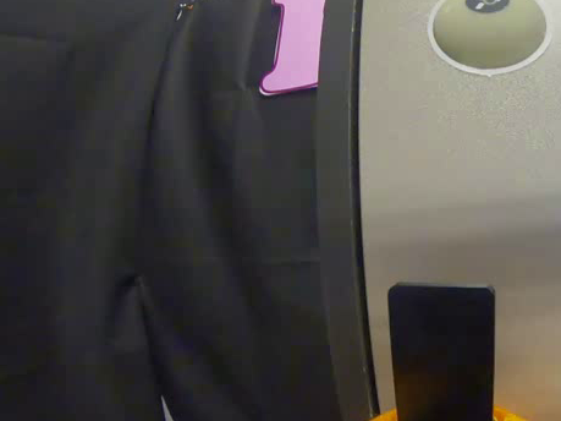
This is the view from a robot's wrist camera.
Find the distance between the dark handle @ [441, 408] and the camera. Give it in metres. 0.09 m
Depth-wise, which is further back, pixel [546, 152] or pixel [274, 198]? Pixel [274, 198]
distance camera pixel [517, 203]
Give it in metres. 0.11 m
